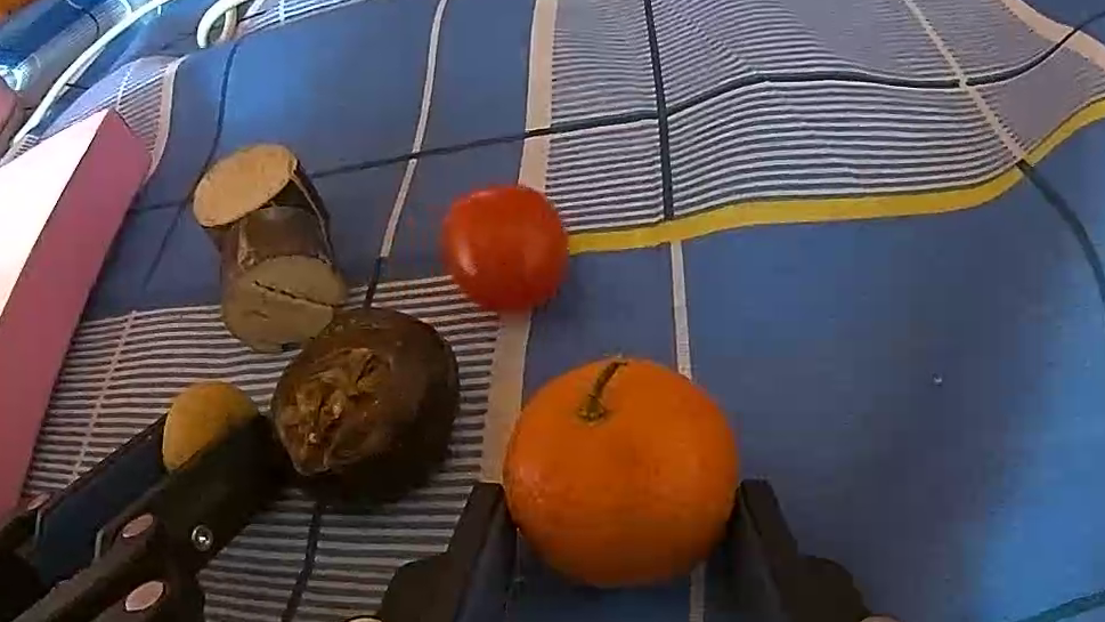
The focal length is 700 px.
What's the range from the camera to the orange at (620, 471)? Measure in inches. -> Around 4.0 in
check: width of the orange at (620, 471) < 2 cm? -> No
